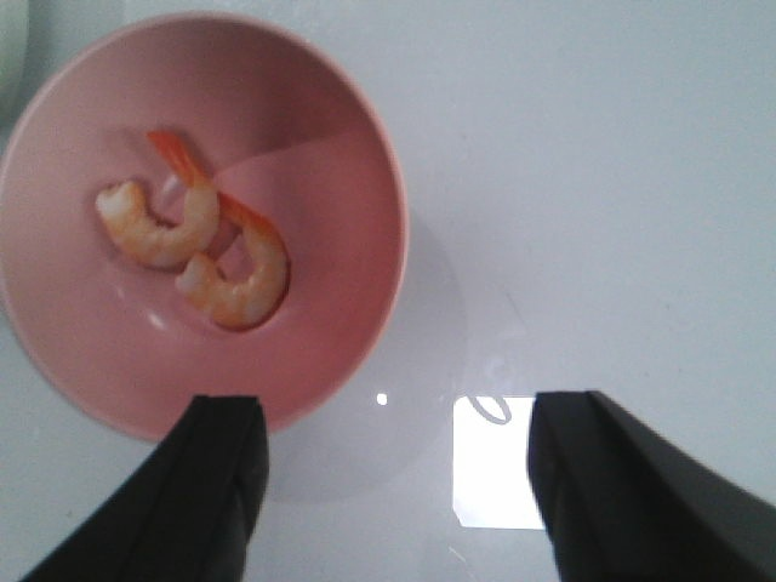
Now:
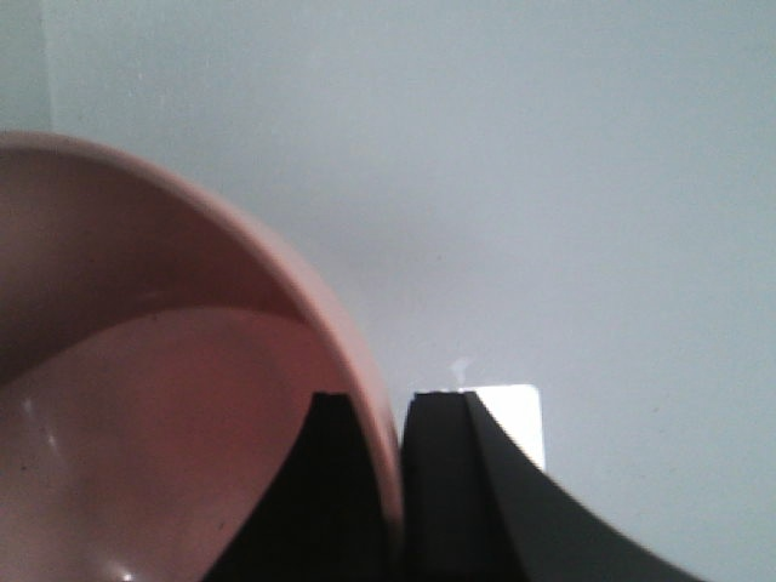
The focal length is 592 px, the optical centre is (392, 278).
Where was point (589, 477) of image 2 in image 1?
[603, 341]
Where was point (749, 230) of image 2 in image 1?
out of view
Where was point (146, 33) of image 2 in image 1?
out of view
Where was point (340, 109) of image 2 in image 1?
out of view
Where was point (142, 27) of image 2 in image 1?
out of view
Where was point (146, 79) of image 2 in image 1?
out of view
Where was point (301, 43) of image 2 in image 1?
out of view
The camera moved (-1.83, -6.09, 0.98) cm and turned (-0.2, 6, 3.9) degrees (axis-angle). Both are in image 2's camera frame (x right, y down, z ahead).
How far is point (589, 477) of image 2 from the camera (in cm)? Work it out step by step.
Same point in image 1: (603, 341)
Lens distortion: small
With the camera's turn undone = (603, 341) rotated by (0.2, -6, -3.9) degrees = (539, 325)
Parallax in y = 325 - 477 = -152 px
Pixels from centre = 325 - 278 = 47 px
Depth = (focal length · move down - pixels from centre · move ahead) / parallax = (592 · (-6.09) - 47 · 0.98) / (-152) = (-3605.28 - 46.06) / (-152) = -3651.34 / (-152) = 24.0 cm
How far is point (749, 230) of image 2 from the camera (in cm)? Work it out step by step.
Same point in image 1: out of view, so can't triangulate
Depth ≈ 25.0 cm
